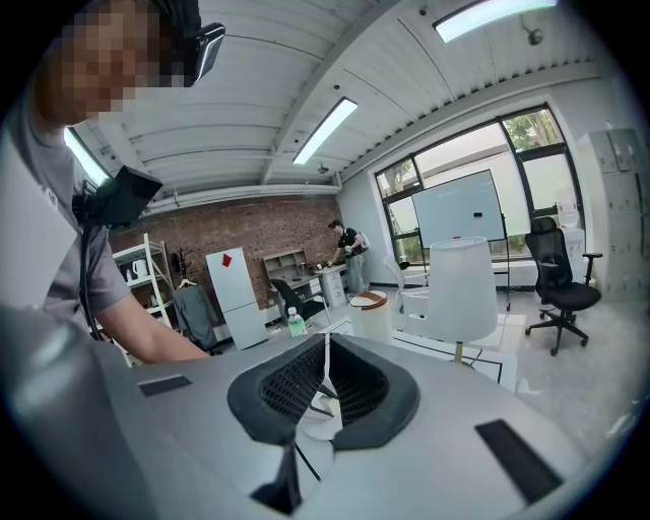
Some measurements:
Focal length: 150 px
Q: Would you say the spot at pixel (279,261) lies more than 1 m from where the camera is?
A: Yes.
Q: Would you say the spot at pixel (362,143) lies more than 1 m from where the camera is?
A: Yes.
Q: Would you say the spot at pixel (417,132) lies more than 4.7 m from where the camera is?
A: No.
